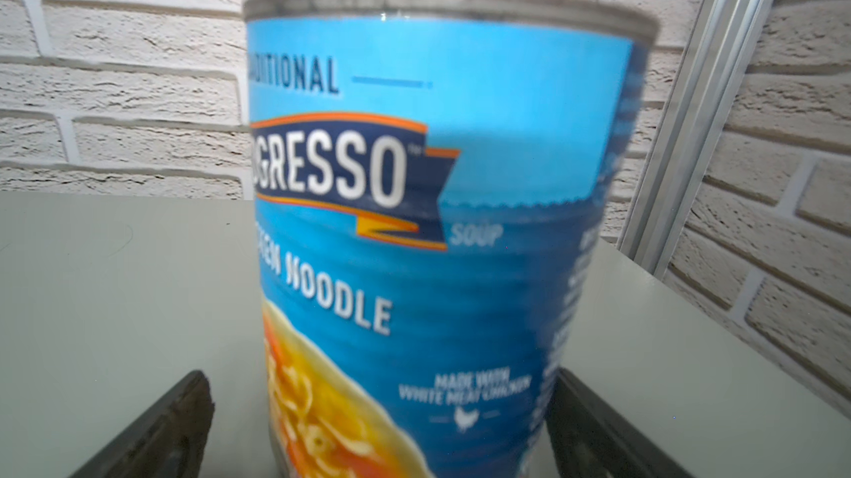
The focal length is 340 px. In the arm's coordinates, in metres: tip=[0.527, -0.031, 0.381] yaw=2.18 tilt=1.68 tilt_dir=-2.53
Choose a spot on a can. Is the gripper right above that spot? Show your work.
Can: at (444, 109)
Where the gripper would land: (368, 450)
Offset right in the image ≈ 0.008 m
Offset up in the image ≈ -0.019 m (measured parallel to the ground, though from here the point appears above the landing spot)
Image right, in the arm's axes = (cos(yaw), sin(yaw)) = (cos(2.18), sin(2.18)) = (-0.572, 0.820)
Image up, in the arm's axes = (-sin(yaw), cos(yaw)) = (-0.820, -0.572)
Move = offset right · image right + offset up · image up = 0.008 · (-0.572, 0.820) + (-0.019) · (-0.820, -0.572) = (0.011, 0.017) m
Goal = tip + move = (0.527, -0.031) + (0.011, 0.017) = (0.538, -0.014) m
Length of the move = √(0.011² + 0.017²) = 0.02025 m
Lined up (within 0.02 m)? 0.02025 ≥ 0.02, so no
